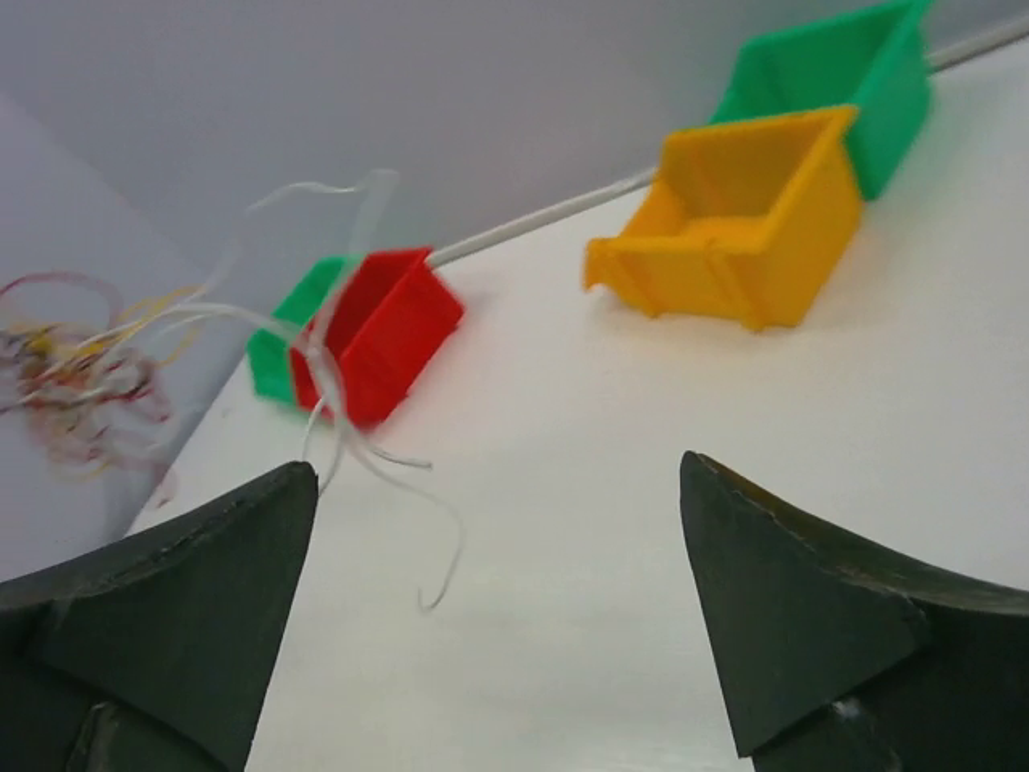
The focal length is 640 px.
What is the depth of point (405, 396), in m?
0.597
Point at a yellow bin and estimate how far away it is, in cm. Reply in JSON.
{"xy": [759, 237], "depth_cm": 35.8}
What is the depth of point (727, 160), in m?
0.480
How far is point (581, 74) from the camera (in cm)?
60.7
